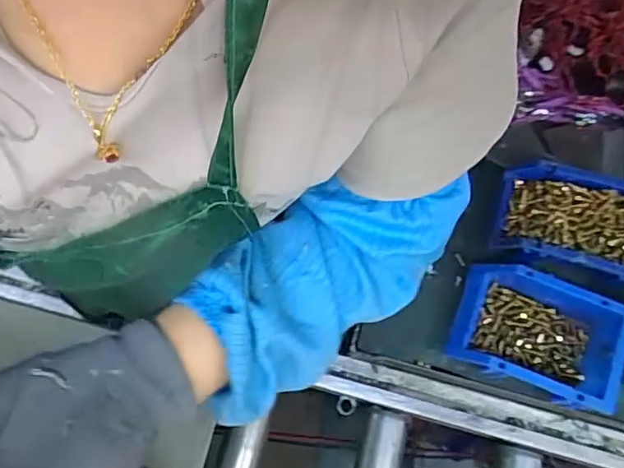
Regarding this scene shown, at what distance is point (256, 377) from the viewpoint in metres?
0.32

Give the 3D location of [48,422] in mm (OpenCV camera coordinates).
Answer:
(-133, 95, 287)

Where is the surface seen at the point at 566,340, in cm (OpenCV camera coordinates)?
(27.1, 11.3, 63.0)

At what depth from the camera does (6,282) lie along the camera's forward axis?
671 millimetres

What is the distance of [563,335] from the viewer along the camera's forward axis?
0.62m

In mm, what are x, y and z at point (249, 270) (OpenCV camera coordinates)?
(-36, 21, 329)

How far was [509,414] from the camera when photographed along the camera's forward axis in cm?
63.7

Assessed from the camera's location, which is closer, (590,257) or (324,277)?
(324,277)

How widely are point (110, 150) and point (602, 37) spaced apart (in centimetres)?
62.2

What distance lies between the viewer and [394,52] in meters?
0.23

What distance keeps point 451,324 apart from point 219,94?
469 millimetres

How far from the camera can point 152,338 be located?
315mm

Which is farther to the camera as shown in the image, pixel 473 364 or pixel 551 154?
pixel 551 154

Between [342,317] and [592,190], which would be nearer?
[342,317]

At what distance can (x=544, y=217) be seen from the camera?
0.62 meters

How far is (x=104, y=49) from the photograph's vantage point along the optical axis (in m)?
0.21

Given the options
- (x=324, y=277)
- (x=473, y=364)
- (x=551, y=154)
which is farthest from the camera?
(x=551, y=154)

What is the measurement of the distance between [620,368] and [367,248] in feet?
1.16

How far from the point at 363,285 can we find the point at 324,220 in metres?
0.04

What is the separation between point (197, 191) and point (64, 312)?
0.50 meters

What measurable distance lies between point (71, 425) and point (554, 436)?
1.732 feet

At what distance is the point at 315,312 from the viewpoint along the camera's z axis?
1.096ft

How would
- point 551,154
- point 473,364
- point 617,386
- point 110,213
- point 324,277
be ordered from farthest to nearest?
point 551,154 > point 473,364 > point 617,386 > point 324,277 > point 110,213
